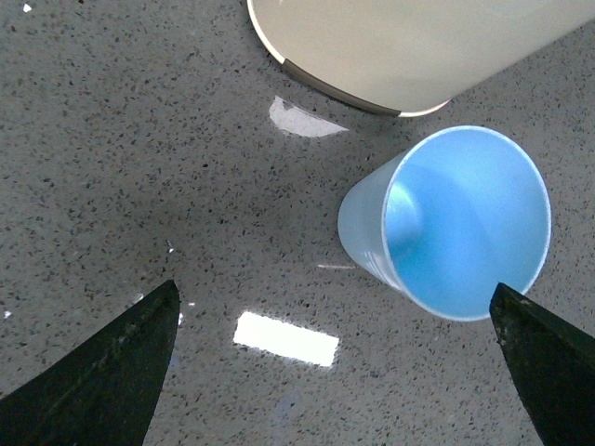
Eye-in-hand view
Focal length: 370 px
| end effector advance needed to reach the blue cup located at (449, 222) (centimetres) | 9.6 |
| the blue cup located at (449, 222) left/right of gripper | right |
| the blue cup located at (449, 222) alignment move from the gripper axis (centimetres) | 7.2 right, 3.0 down |
